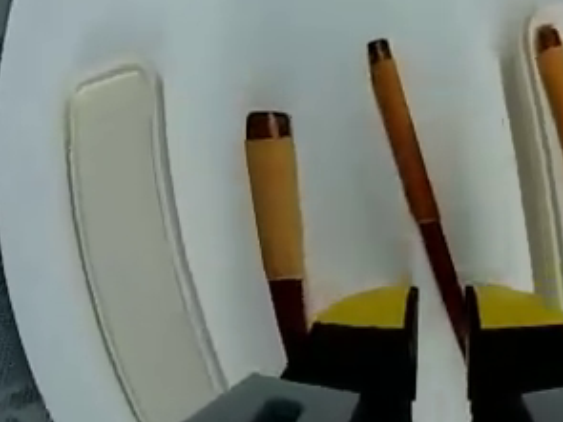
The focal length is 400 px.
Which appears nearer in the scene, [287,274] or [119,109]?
[287,274]

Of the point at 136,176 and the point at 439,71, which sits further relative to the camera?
the point at 136,176

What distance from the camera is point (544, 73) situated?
107 millimetres

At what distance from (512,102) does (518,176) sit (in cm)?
2.6

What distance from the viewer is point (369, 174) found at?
13.2 cm

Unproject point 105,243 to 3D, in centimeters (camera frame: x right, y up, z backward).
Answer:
(-7.7, -1.8, -16.2)

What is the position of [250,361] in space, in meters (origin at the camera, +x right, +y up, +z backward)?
(-0.015, -0.057, -0.147)

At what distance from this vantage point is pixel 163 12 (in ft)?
0.505

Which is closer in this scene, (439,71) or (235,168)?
(439,71)

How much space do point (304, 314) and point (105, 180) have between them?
95mm

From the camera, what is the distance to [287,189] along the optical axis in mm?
136

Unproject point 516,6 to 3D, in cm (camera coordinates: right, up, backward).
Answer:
(8.3, 7.3, -11.4)

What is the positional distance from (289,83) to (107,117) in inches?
3.25

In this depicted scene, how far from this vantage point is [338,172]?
5.29 inches

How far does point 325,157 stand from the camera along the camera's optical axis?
13.6 centimetres

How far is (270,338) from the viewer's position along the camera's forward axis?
145 millimetres

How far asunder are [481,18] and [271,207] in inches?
3.95

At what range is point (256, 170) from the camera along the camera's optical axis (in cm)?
13.8

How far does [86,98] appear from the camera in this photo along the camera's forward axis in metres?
0.164

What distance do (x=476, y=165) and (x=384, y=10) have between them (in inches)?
2.55

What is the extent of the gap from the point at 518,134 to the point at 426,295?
0.064m
